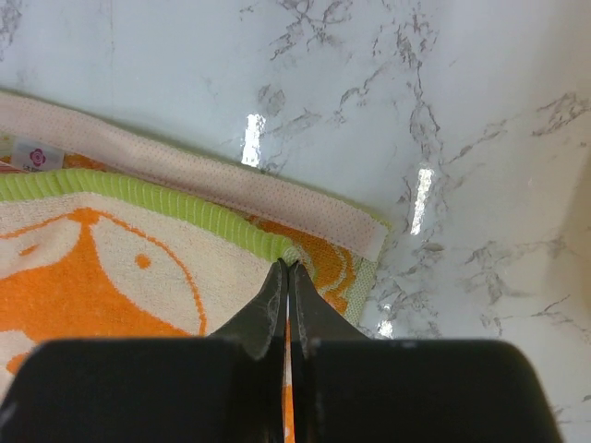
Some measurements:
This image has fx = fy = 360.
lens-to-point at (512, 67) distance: 13.4 centimeters
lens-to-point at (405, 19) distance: 13.8 centimeters
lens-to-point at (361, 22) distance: 14.2 centimeters
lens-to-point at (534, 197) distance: 14.4 centimeters
